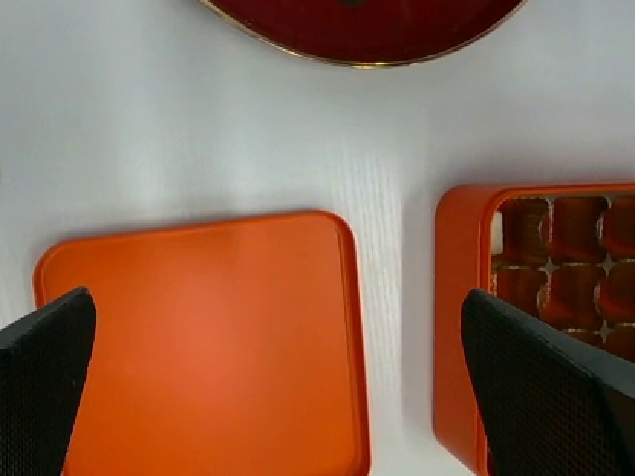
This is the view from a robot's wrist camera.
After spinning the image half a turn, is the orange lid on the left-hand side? no
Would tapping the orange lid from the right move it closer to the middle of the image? no
